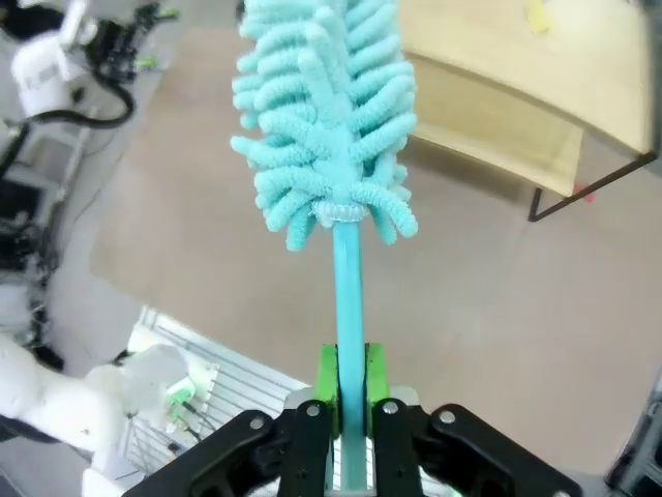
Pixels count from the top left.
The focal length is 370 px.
Need depth of pixel 6,276 from the camera. 154 centimetres.
Tell me the distance from the camera to the fluffy turquoise duster at pixel 329,136. 10 centimetres.
What's the length of the vector from pixel 6,276 to the fluffy turquoise duster at pixel 329,136? 234 centimetres.
Is it the black-framed wooden shelf at pixel 497,62 or pixel 67,225 that's closer to the camera? The black-framed wooden shelf at pixel 497,62.
What distance separates pixel 397,392 from the black-framed wooden shelf at pixel 497,62? 28 centimetres.
I'm wondering how far pixel 541,316 is from pixel 294,382. 51 centimetres.
